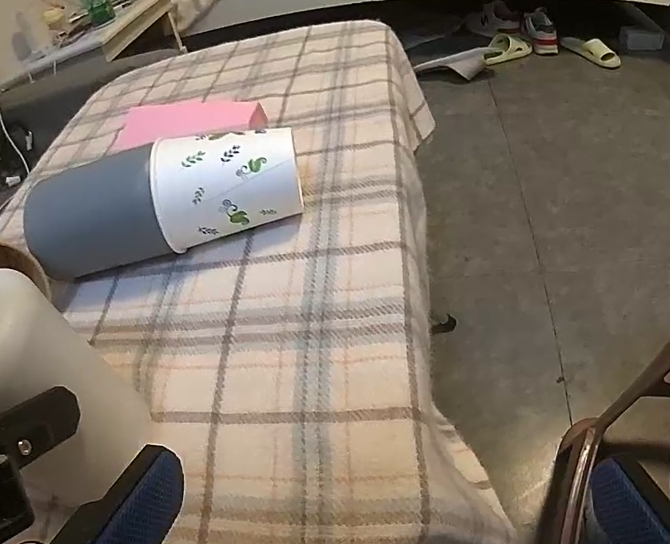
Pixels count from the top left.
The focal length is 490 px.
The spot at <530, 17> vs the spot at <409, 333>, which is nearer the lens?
spot at <409, 333>
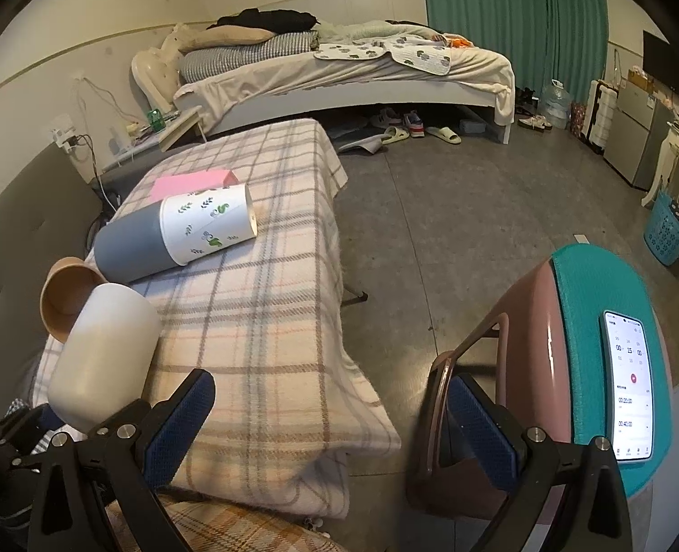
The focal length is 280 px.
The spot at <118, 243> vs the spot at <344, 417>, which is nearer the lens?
spot at <344, 417>
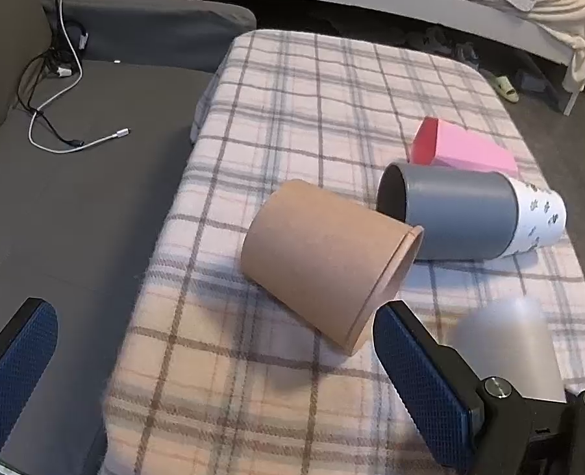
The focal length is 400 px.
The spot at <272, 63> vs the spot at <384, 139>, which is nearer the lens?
spot at <384, 139>
